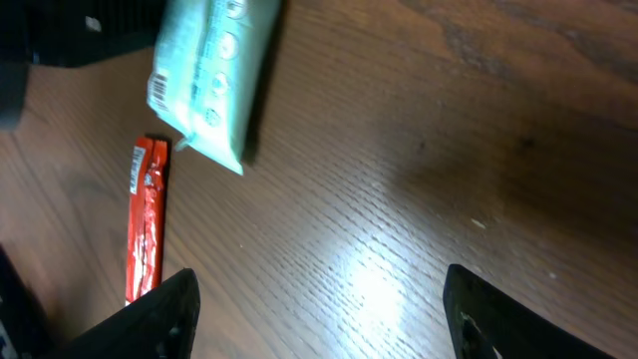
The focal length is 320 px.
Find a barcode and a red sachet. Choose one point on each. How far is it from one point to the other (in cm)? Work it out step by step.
Barcode: at (158, 84), depth ~ 18.8 cm
Red sachet: at (147, 185), depth ~ 22.3 cm
Difference in the image plane ~ 6.5 cm
Depth difference = 22.3 - 18.8 = 3.5 cm
Distance = sqrt(difference in the image plane**2 + depth difference**2) = sqrt(6.5**2 + 3.5**2) = 7.4 cm
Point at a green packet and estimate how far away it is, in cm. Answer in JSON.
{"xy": [215, 31], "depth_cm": 15.9}
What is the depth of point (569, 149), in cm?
11.1
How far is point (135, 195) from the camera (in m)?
0.229
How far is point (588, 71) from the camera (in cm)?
10.7
